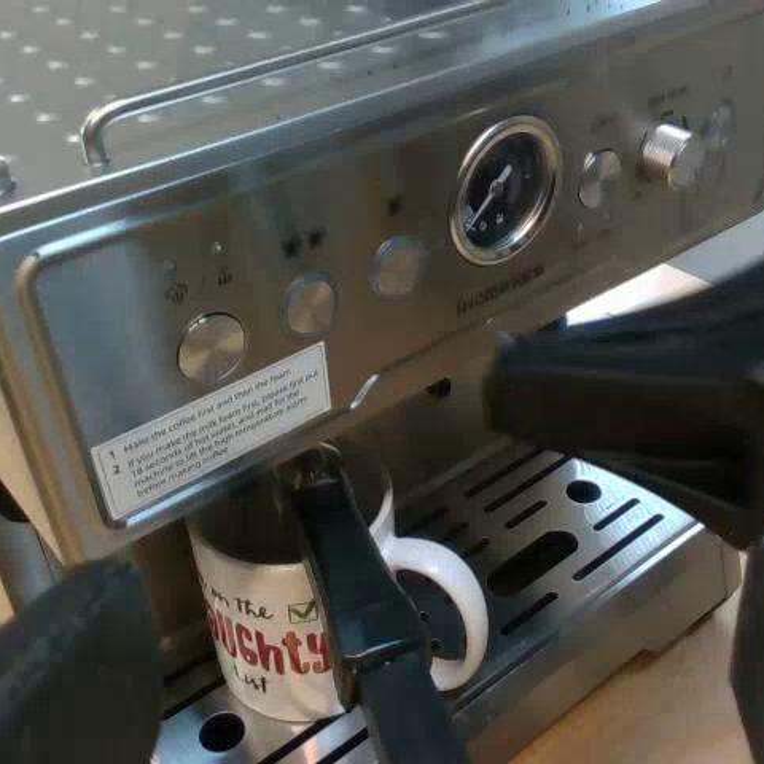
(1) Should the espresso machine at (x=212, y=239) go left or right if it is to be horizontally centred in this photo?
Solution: right
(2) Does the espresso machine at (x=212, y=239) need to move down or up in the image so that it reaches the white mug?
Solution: down
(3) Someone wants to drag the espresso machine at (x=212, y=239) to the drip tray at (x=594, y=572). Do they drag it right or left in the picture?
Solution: right
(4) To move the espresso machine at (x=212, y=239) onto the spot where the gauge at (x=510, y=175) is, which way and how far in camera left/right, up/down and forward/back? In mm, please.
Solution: right by 75 / up by 30 / forward by 63
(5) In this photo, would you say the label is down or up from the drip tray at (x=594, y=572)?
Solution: up
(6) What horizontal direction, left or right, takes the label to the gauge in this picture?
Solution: right
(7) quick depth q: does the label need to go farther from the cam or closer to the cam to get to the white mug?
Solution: farther
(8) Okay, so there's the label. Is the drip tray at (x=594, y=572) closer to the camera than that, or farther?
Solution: farther
